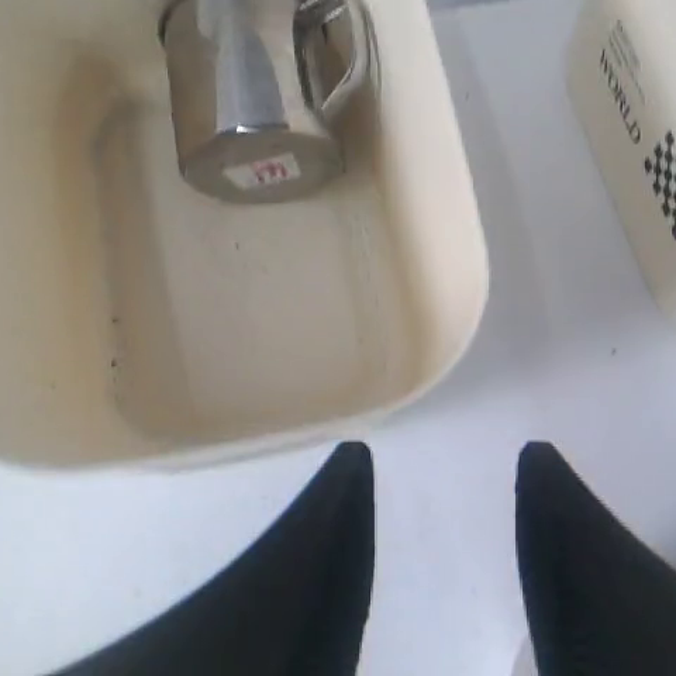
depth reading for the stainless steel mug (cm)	31.7
